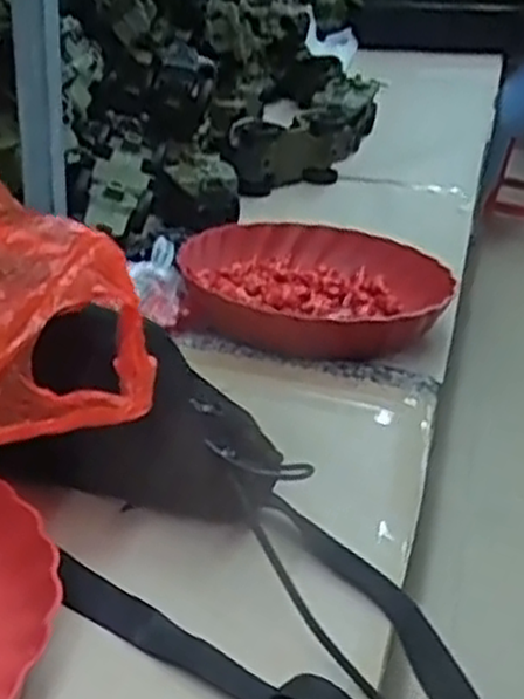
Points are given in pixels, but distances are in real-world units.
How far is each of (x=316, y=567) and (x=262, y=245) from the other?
488mm

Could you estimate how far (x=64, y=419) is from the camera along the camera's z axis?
454 mm

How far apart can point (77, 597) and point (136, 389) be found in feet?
0.390

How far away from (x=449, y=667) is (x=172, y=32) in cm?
115.0

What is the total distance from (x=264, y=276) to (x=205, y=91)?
0.332 meters

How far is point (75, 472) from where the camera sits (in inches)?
22.31

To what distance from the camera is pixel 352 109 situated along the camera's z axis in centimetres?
145.3

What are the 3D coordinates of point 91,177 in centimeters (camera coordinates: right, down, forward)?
(-18.8, -18.1, 100.5)

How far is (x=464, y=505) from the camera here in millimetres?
2025

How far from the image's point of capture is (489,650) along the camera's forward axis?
200.6 cm

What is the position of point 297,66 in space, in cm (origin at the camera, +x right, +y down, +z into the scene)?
(4.9, -46.6, 167.4)

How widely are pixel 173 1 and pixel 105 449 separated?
1.030m

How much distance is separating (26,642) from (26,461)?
0.169 m

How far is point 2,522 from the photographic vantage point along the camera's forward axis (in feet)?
1.589

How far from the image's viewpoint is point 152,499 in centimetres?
55.5

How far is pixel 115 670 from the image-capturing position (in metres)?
0.435

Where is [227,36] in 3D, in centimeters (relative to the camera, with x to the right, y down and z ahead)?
(-6.0, -44.0, 141.8)

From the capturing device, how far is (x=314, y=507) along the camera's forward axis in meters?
0.556
